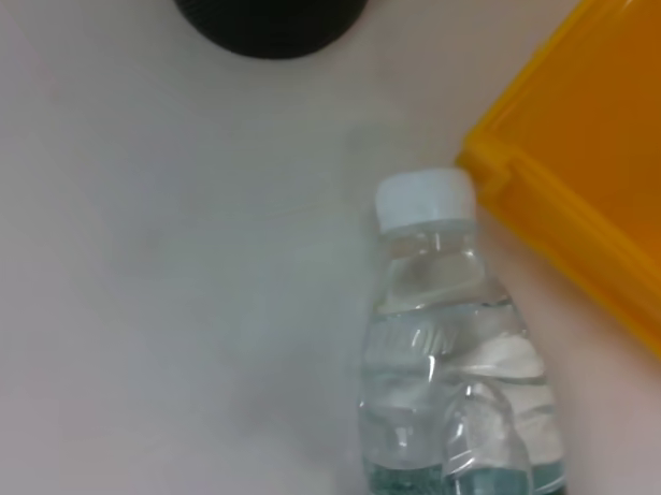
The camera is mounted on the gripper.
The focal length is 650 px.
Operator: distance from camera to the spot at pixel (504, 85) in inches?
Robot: 9.8
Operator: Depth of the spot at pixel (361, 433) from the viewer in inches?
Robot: 8.2
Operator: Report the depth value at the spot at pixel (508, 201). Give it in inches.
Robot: 7.9
